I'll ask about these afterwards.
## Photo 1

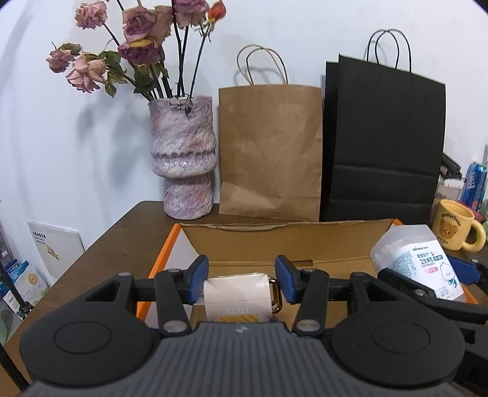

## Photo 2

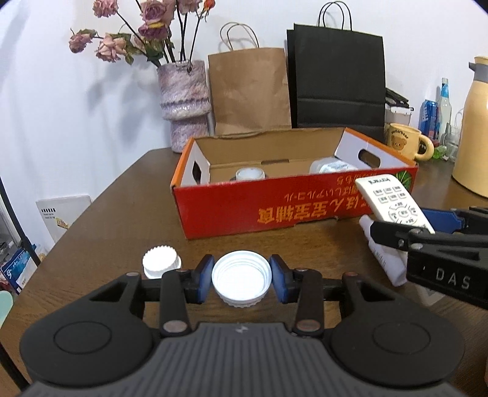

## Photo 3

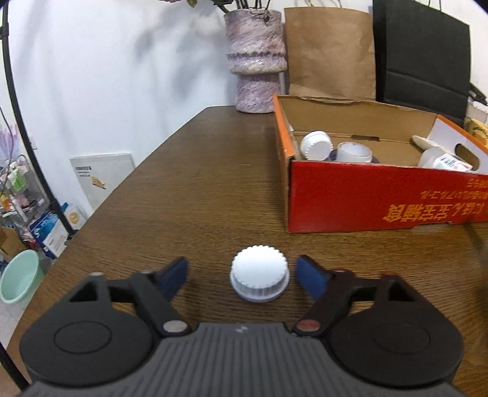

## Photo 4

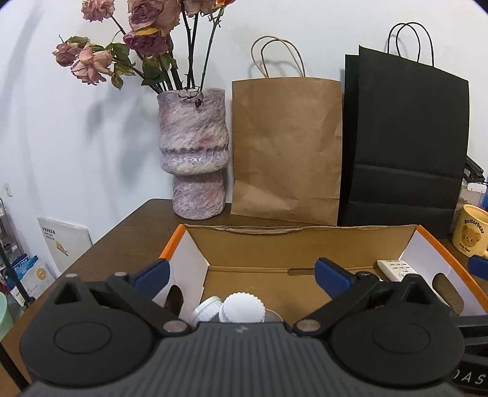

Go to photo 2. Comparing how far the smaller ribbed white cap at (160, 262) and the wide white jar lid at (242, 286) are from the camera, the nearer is the wide white jar lid.
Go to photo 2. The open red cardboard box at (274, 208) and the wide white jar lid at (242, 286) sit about 14 cm from each other.
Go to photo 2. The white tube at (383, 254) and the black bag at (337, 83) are 47 cm apart.
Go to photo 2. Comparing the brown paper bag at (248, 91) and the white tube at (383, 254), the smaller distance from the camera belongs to the white tube.
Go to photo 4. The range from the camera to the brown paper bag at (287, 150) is 39 cm.
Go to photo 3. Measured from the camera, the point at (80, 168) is 88 cm away.
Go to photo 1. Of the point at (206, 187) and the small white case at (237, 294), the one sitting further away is the point at (206, 187).
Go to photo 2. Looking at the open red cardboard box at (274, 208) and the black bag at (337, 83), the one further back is the black bag.
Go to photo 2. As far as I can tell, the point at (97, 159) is 71 cm from the camera.
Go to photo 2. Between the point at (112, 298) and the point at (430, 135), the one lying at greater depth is the point at (430, 135).
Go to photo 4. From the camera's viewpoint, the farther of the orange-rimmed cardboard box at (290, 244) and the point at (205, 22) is the point at (205, 22).
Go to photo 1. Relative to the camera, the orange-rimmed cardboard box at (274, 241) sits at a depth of 31 cm.
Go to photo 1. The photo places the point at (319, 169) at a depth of 43 cm.
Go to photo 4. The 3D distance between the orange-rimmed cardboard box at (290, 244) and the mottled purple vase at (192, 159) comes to 21 cm.
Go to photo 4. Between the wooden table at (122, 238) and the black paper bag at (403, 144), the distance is 52 cm.
